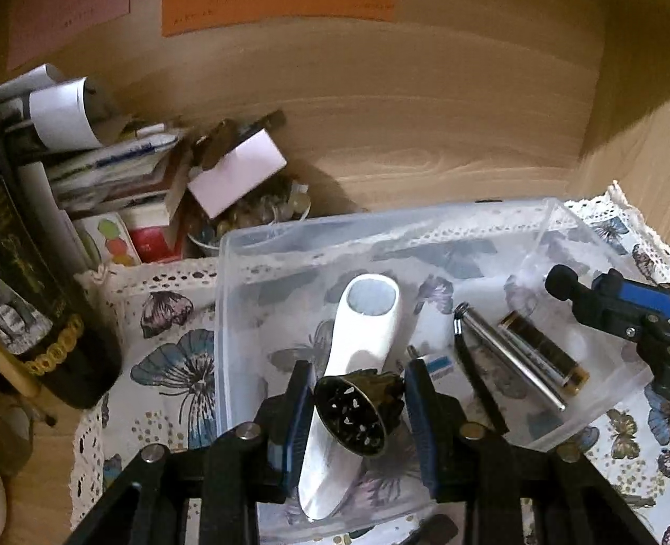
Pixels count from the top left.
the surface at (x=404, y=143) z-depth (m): 0.32
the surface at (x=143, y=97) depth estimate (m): 0.22
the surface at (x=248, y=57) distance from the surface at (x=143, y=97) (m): 0.10
